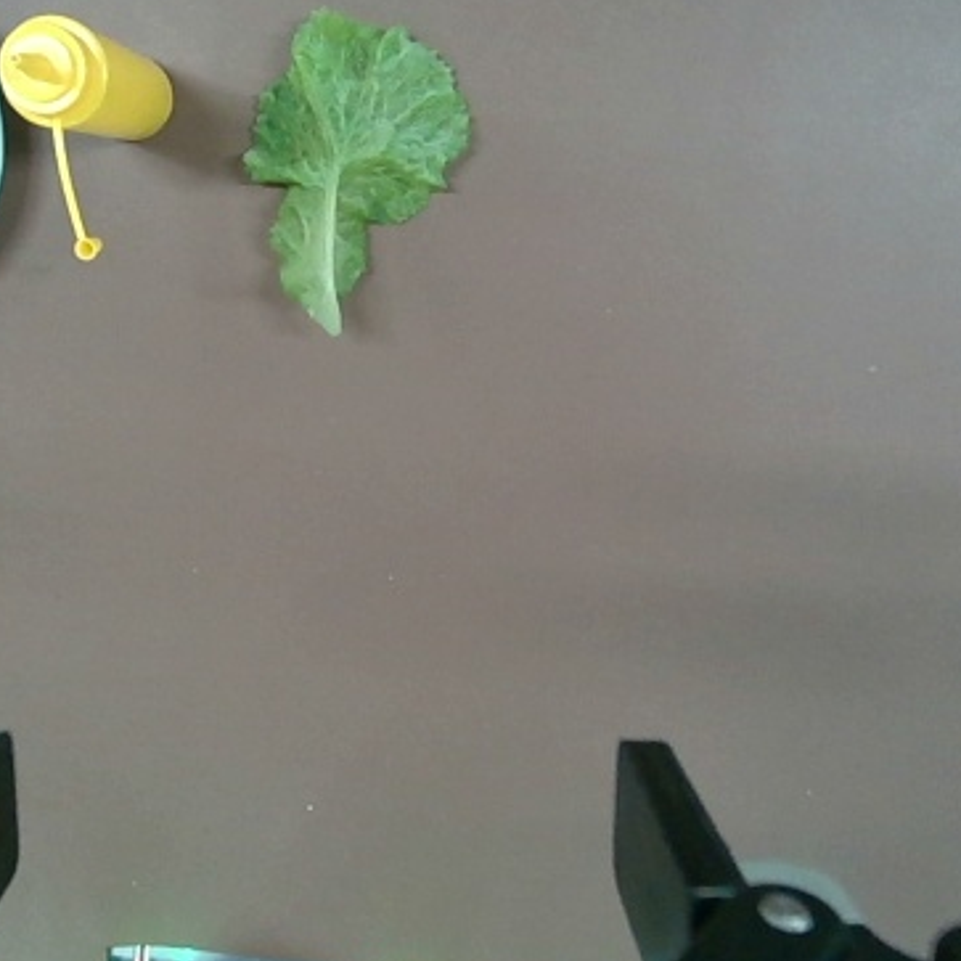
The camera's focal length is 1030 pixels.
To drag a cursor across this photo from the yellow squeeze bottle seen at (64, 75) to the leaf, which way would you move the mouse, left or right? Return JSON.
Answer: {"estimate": "right"}
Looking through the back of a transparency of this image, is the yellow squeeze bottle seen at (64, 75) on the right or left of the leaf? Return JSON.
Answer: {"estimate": "right"}
